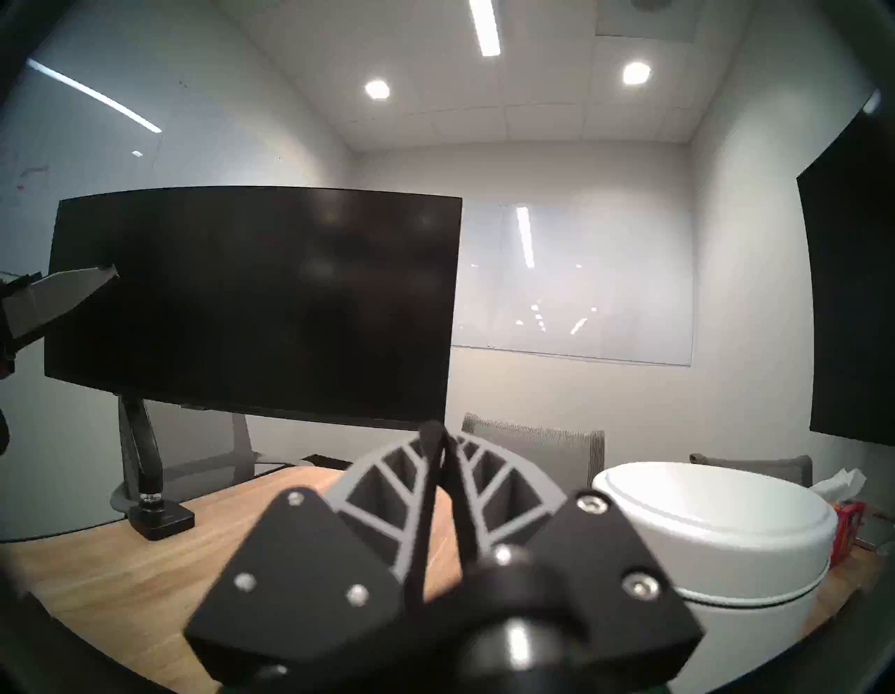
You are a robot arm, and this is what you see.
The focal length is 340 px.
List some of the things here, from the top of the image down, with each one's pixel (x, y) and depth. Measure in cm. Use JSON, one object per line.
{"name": "whiteboard", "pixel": [596, 279], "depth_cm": 256.2}
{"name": "black monitor", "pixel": [334, 305], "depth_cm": 49.9}
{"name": "gray mesh chair", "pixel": [201, 453], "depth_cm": 100.6}
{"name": "gray mesh chair", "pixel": [572, 459], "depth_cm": 99.8}

